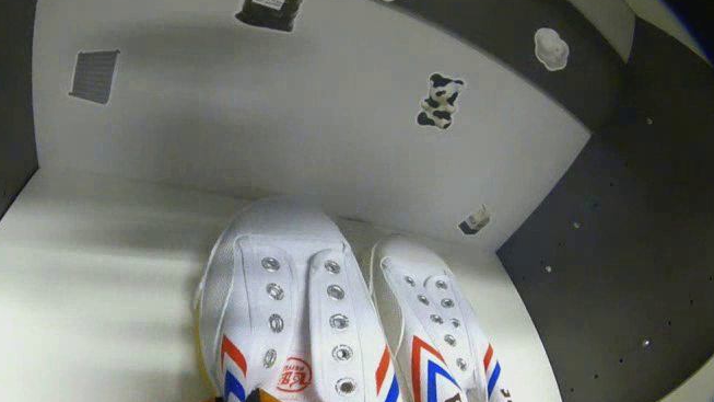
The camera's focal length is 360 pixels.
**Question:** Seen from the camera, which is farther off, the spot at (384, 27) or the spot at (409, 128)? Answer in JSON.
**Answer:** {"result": "spot at (409, 128)"}

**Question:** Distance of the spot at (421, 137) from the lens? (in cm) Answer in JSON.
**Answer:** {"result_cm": 27.5}

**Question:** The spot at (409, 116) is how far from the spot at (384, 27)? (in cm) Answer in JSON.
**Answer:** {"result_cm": 7.8}

